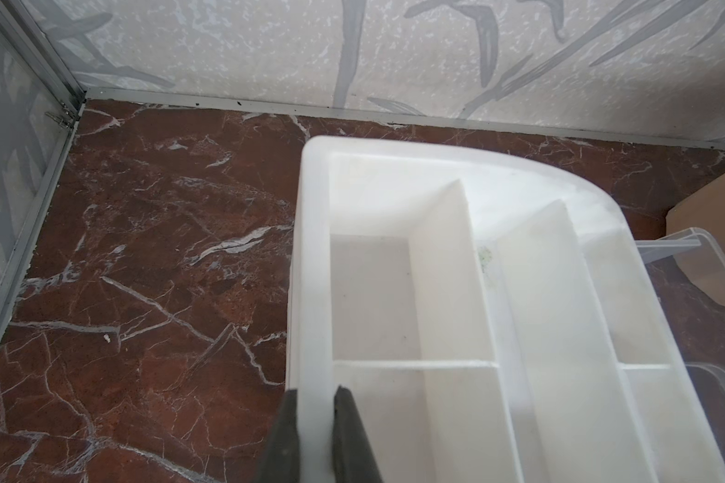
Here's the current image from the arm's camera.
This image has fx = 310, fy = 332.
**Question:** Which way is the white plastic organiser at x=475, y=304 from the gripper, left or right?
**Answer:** Right

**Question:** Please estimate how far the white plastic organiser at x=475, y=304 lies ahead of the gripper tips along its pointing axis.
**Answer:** 4.5cm

